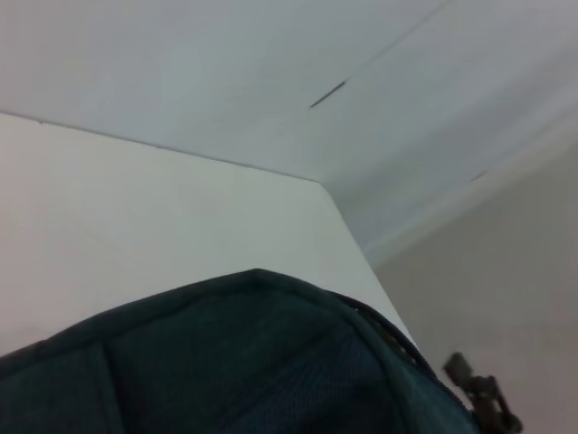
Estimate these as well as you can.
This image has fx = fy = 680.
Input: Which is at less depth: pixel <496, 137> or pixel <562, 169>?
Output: Pixel <496, 137>.
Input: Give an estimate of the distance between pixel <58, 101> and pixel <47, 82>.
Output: 25 mm.
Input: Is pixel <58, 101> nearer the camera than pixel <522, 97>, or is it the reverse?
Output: Pixel <58, 101>.
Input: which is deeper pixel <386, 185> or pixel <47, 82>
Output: Pixel <386, 185>.
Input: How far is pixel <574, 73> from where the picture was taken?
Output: 989 mm.
